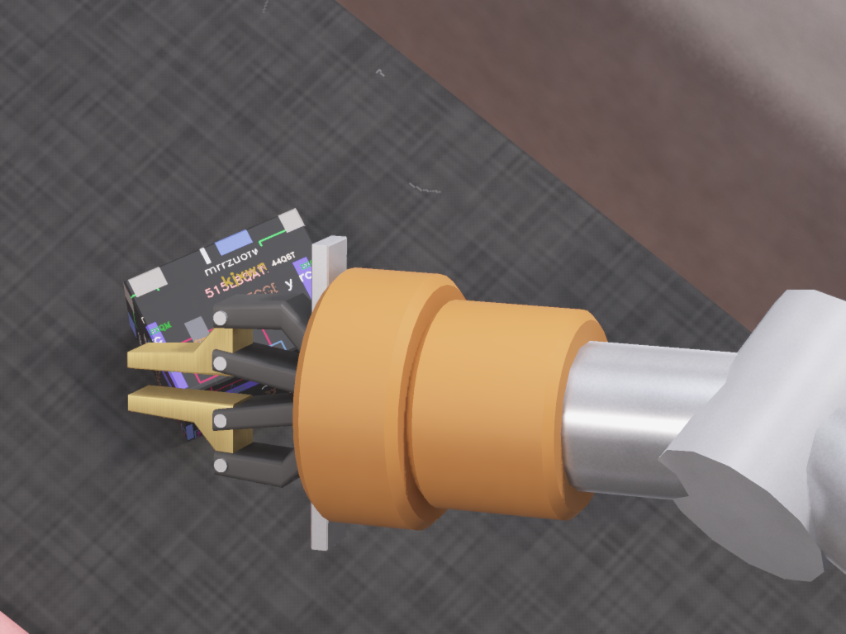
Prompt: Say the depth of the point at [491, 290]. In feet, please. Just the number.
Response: 4.5

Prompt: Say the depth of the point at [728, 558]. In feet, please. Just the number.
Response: 4.4

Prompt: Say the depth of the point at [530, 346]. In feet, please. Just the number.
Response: 3.7

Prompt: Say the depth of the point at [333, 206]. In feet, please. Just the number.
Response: 4.6

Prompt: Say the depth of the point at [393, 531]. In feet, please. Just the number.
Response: 4.4

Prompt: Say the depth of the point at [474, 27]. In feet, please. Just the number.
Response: 6.6

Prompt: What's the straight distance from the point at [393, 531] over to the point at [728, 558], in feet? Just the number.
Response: 0.4

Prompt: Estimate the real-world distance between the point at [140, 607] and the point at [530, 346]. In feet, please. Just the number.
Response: 0.9

